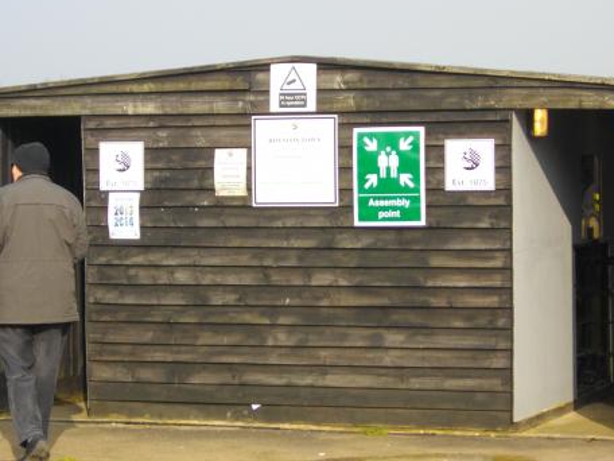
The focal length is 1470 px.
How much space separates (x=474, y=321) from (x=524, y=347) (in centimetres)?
48

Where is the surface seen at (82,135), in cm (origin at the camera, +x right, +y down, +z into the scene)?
(-174, -74, 1144)

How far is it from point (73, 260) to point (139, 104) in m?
2.26

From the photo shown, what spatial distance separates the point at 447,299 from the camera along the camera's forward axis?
10.8 meters

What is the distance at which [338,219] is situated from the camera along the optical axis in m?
11.0

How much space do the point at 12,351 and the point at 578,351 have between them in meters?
5.41

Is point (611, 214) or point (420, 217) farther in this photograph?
point (611, 214)

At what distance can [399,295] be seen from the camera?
10873 millimetres

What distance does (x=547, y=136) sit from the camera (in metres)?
11.4

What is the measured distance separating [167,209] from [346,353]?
177 centimetres

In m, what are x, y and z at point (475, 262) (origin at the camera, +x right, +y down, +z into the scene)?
(1.23, 0.23, 10.72)

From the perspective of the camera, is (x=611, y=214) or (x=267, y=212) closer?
(x=267, y=212)

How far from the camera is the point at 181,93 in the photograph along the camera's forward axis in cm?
1122

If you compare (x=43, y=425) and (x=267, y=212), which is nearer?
(x=43, y=425)

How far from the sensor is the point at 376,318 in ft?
35.8

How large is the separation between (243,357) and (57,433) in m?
1.50

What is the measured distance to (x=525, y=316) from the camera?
10.9m

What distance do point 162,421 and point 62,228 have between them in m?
2.57

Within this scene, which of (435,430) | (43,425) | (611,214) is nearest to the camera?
(43,425)

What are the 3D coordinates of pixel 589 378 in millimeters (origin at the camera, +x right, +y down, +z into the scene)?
(2468, 1290, 12866)

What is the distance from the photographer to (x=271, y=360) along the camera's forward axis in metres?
11.1

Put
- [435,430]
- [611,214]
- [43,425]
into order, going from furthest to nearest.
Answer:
[611,214] > [435,430] > [43,425]

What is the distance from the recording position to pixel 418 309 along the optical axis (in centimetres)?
1084
